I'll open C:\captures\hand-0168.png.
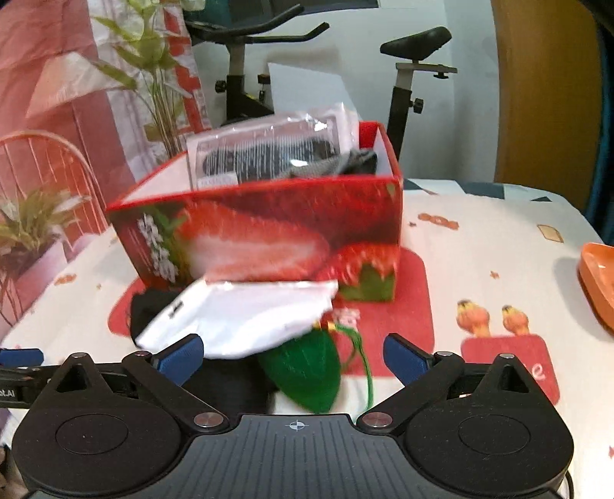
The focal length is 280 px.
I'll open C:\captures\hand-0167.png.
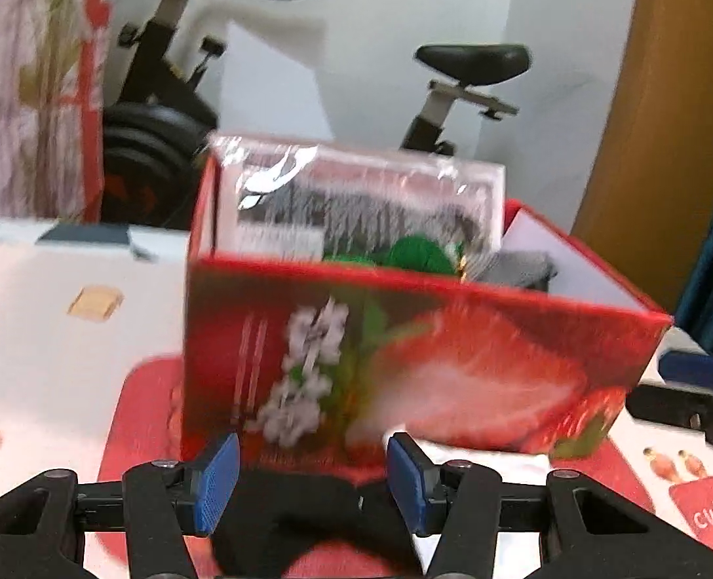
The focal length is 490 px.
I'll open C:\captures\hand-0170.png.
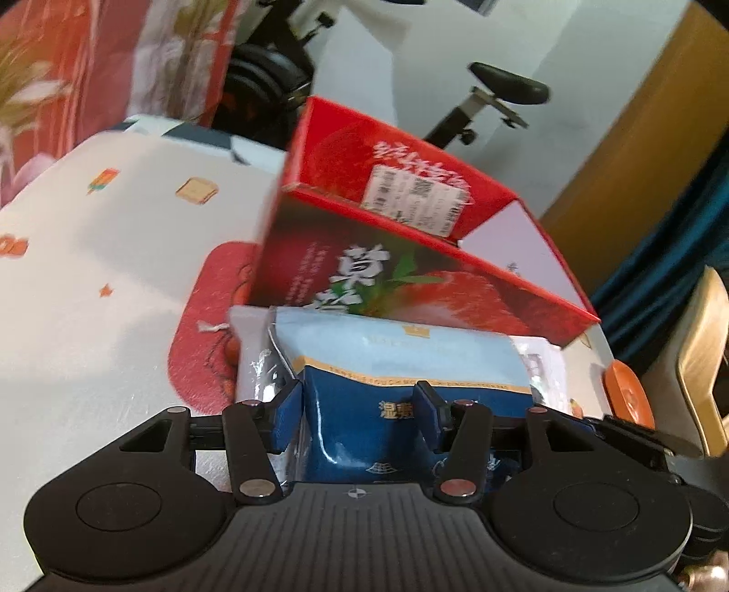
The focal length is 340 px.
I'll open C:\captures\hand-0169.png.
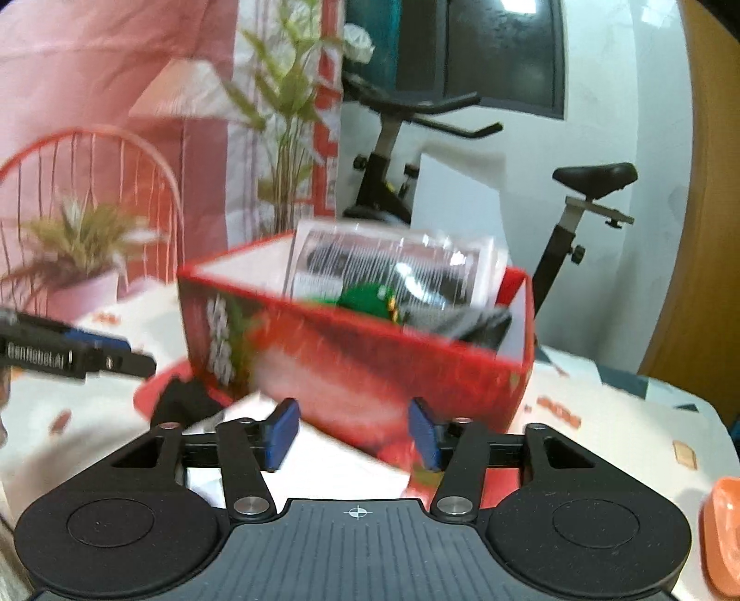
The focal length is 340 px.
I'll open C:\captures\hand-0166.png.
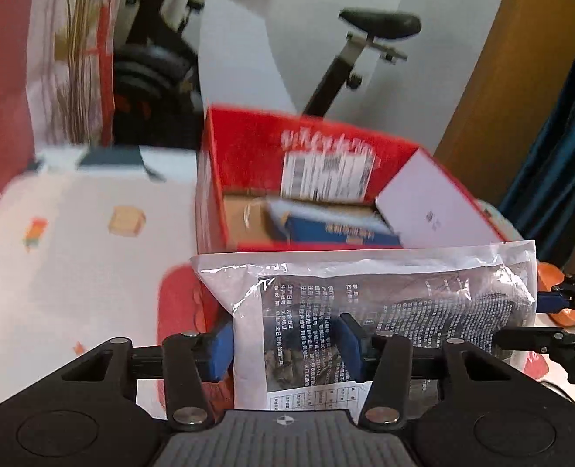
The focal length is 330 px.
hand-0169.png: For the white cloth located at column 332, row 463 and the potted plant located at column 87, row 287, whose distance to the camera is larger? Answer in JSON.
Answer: {"estimate": "potted plant"}
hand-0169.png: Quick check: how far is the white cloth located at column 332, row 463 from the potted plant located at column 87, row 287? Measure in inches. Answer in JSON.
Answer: {"estimate_in": 21.9}
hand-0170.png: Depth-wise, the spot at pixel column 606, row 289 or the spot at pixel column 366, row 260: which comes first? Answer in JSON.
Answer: {"estimate": "spot at pixel column 366, row 260"}
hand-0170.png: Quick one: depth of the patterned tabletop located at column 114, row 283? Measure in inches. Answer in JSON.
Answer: {"estimate_in": 8.9}
